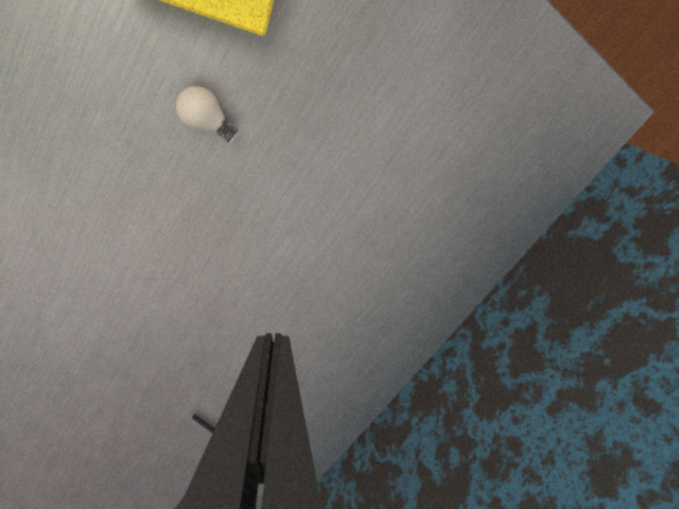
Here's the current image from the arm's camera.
The estimated depth of the bulb located at (204,112) from the camera is 31.6 centimetres.
From the viewpoint of this photo, the surface at (123,65) is 31.7 centimetres away.
The straight-line distance between the surface at (671,444) and the bulb located at (204,112) is 52.6 centimetres.
From the surface at (644,64) to the surface at (204,311) it is 130.0 centimetres.
Of the surface at (567,82) and the surface at (644,64), the one in front from the camera's view is the surface at (567,82).
